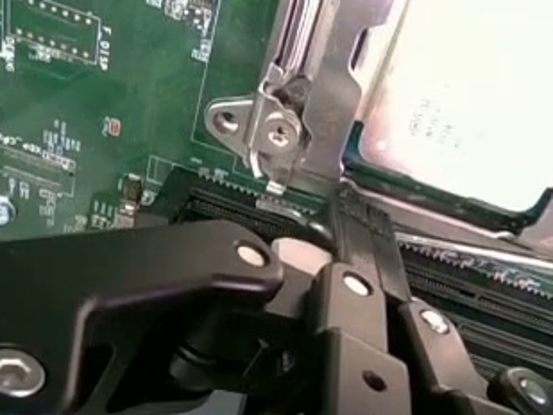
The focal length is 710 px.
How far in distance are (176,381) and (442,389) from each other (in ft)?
0.14

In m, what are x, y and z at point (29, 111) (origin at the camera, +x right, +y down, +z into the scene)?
(-0.057, -0.022, 0.168)

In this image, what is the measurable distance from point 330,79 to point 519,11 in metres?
0.04

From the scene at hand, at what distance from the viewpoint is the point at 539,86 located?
0.426ft

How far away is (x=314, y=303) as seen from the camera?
0.11m

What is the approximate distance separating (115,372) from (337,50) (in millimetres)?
73

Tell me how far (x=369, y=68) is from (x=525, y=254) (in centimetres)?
5.7

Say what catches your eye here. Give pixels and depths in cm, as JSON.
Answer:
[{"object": "green motherboard", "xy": [85, 68], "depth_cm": 15.9}]

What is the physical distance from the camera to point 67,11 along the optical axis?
0.15 metres

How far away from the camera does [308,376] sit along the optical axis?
0.10 meters

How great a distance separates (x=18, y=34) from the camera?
0.16m

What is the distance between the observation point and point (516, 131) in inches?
5.33

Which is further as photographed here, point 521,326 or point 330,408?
point 521,326

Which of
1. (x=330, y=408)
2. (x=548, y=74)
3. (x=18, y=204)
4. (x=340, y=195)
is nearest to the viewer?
(x=330, y=408)

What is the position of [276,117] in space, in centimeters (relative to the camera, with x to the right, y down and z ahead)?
(0.0, -1.8, 14.7)

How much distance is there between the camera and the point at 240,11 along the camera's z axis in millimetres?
144

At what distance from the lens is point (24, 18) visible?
0.15 metres

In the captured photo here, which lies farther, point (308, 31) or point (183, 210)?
point (183, 210)
